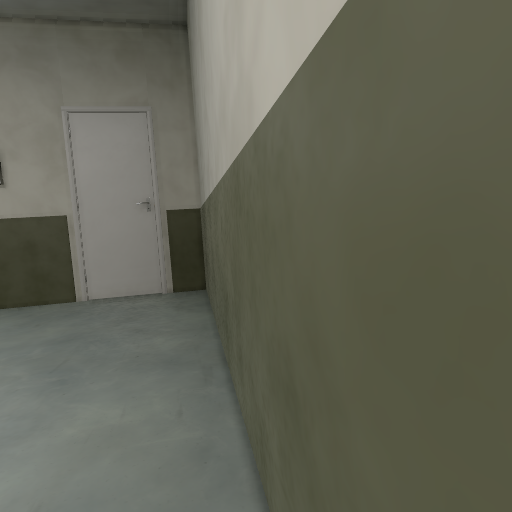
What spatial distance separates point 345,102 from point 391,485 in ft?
1.100

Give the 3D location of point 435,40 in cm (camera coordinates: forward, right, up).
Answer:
(20.3, 10.5, 12.6)

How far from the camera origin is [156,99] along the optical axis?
3.761 meters

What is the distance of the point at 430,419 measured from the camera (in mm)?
234

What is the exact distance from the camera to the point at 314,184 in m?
0.410

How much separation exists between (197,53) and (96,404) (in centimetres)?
232.1

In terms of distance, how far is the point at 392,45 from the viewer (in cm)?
24.3

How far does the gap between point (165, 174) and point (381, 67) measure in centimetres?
382.6

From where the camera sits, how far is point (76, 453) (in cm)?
118.6

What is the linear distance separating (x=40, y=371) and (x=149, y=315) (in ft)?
3.674

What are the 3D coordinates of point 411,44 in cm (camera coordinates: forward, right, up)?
(22.4, 10.0, 13.6)

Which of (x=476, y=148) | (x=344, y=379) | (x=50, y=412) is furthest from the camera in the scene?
(x=50, y=412)

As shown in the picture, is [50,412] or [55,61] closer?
[50,412]

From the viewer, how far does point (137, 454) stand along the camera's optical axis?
116.2 centimetres

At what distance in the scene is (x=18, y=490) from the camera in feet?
3.381

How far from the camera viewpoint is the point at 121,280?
12.642 ft

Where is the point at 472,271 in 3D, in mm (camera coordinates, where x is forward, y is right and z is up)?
(190, 118, -8)

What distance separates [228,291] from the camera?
1.511m

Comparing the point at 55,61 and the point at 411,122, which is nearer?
the point at 411,122

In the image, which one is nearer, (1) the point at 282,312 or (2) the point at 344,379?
(2) the point at 344,379

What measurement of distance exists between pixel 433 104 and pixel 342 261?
0.173 metres

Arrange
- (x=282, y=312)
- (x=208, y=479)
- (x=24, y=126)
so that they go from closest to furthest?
1. (x=282, y=312)
2. (x=208, y=479)
3. (x=24, y=126)

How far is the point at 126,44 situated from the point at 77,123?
38.57 inches
